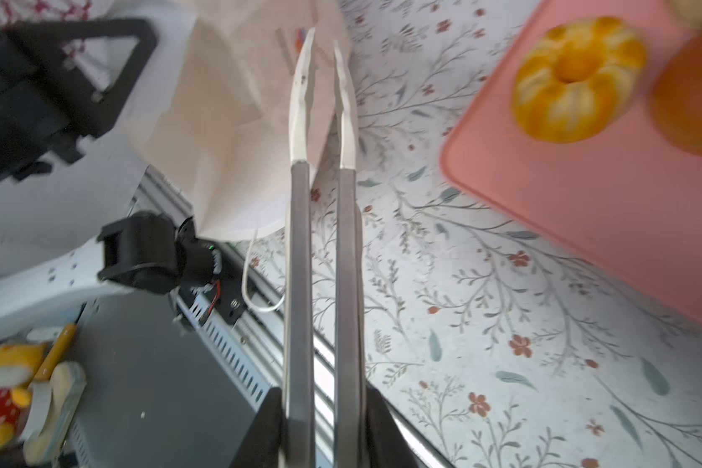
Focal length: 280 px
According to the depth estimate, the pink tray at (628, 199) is 0.234 m from the camera.
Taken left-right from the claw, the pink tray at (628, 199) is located 0.256 m to the right.
